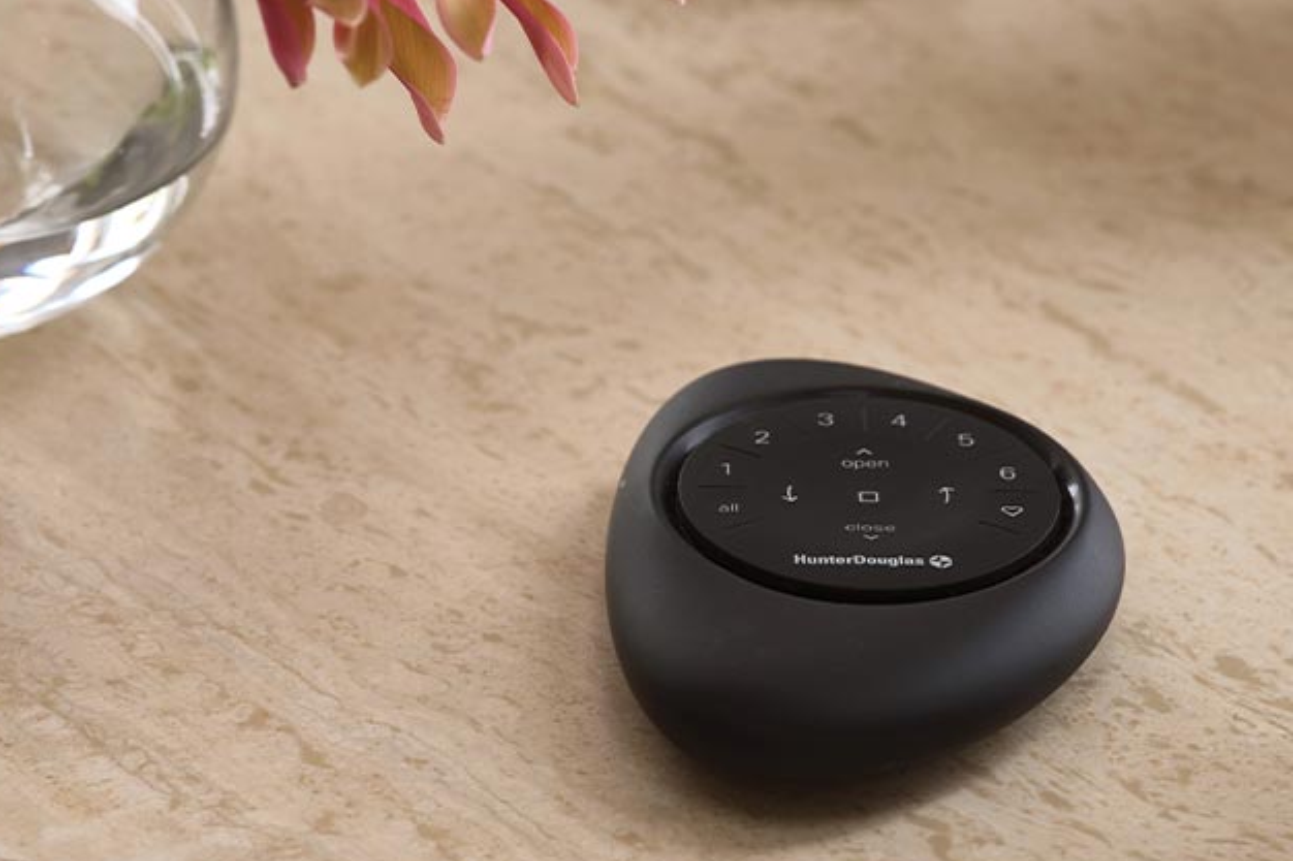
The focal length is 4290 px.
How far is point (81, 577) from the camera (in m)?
0.687
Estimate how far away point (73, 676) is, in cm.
66.6
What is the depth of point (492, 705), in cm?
66.2
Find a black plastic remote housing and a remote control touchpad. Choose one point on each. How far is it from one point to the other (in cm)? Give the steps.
Black plastic remote housing: pixel (849, 570), depth ≈ 65.5 cm
Remote control touchpad: pixel (868, 496), depth ≈ 67.2 cm
Offset in the image plane ≈ 1.1 cm
Depth offset = 67.2 − 65.5 = 1.7 cm
Straight-line distance = √(offset in the image plane² + depth offset²) = √(1.1² + 1.7²) = 2.0 cm
